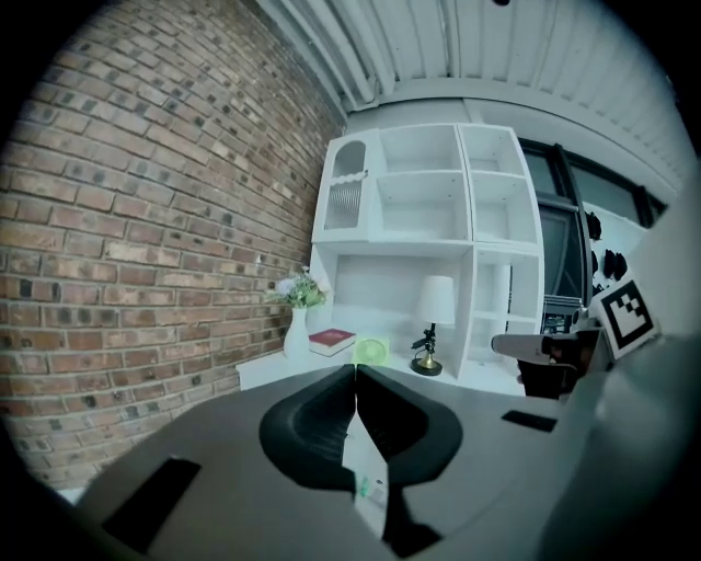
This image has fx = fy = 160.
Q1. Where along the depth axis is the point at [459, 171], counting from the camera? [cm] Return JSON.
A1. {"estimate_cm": 55}

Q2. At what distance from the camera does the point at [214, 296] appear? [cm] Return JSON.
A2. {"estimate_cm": 49}

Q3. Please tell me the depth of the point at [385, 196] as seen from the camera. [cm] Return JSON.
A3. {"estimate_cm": 84}

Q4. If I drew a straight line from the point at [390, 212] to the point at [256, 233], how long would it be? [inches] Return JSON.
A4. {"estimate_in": 28}

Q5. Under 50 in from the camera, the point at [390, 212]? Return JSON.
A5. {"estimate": true}

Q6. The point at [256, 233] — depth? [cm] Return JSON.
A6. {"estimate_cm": 64}

